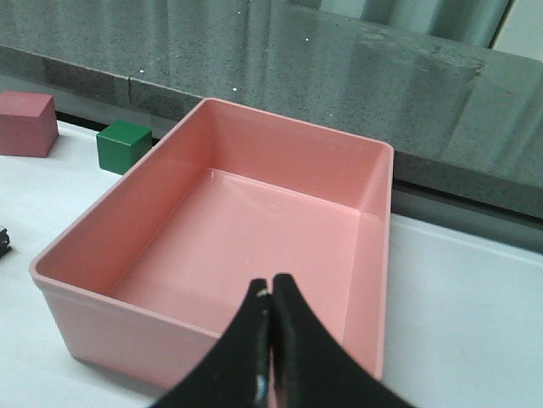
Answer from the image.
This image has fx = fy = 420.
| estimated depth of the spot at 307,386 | 7 centimetres. |
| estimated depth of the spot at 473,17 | 99 centimetres. |
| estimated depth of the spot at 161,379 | 31 centimetres. |
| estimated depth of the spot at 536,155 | 56 centimetres. |
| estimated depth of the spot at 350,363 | 7 centimetres. |
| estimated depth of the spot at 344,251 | 48 centimetres. |
